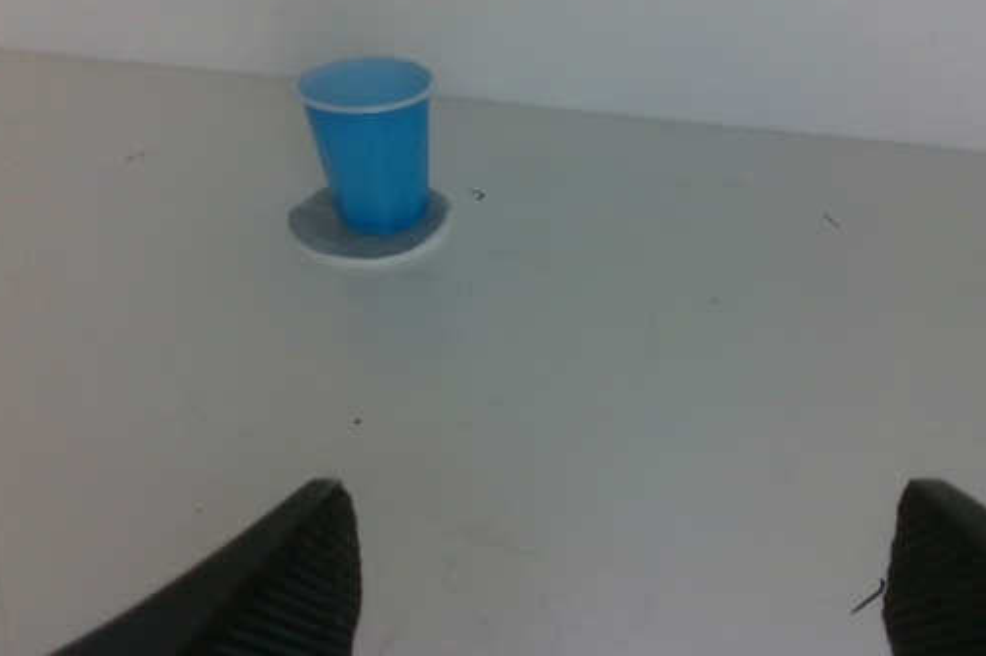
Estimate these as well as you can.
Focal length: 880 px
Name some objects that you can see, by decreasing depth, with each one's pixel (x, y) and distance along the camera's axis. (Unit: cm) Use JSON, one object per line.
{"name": "gray round coaster", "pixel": [315, 225], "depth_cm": 49.2}
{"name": "blue plastic cup", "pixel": [368, 118], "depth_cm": 43.0}

